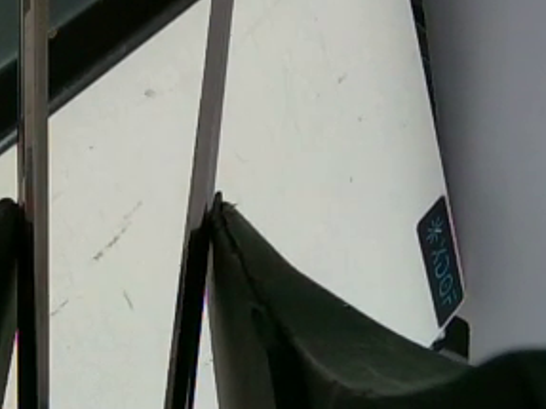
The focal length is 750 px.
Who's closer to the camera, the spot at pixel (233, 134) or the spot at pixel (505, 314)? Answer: the spot at pixel (233, 134)
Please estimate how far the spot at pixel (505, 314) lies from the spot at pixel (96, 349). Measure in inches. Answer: about 13.8 inches
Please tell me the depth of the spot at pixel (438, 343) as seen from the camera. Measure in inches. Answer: about 24.3 inches
